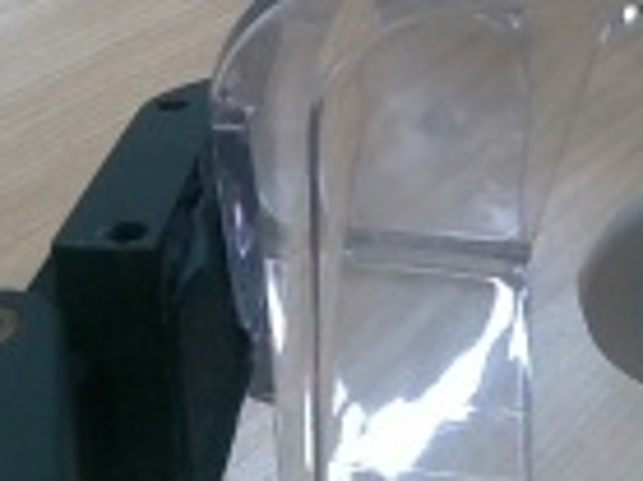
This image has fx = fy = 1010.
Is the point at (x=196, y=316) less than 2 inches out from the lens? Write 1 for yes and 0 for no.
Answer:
0
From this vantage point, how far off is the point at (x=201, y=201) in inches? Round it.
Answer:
3 inches.
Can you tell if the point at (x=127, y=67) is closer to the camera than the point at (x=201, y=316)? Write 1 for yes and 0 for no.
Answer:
0
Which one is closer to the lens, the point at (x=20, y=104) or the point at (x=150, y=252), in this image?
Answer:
The point at (x=150, y=252).
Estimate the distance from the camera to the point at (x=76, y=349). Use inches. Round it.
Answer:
3 inches.
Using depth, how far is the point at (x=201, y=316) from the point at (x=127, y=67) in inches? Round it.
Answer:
7 inches.
